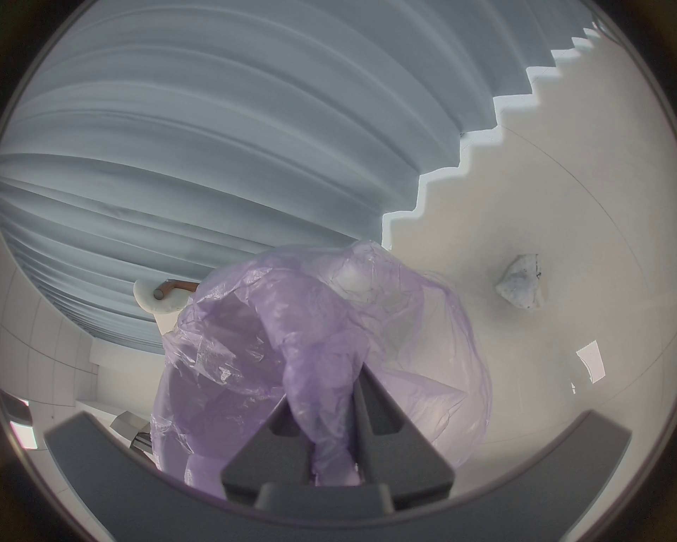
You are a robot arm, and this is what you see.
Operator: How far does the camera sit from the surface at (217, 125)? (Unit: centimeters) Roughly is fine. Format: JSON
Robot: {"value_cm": 34}
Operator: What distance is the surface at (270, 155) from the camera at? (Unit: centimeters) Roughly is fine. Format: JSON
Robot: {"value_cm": 44}
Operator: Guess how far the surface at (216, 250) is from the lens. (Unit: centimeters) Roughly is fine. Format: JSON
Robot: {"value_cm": 64}
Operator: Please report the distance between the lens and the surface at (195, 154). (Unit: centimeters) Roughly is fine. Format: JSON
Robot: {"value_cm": 34}
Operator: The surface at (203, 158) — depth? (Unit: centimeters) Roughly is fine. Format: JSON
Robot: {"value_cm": 35}
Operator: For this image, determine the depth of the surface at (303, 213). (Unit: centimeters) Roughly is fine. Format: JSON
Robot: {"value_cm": 50}
